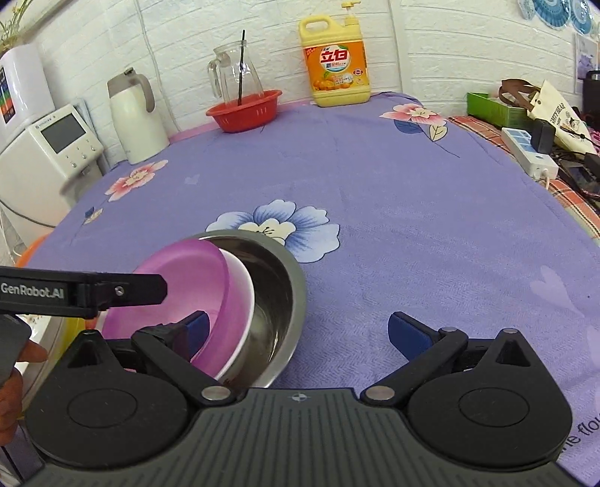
From where the camera stands, is the surface at x=130, y=304 or the surface at x=503, y=429 closer?
The surface at x=503, y=429.

The surface at x=273, y=265 or the surface at x=62, y=294, which one's closer?
The surface at x=62, y=294.

In this image, is the surface at x=142, y=141 over 11 inches away from the camera?
Yes.

In terms of distance to the camera, which is greater: the surface at x=373, y=336 or the surface at x=399, y=134?
The surface at x=399, y=134.

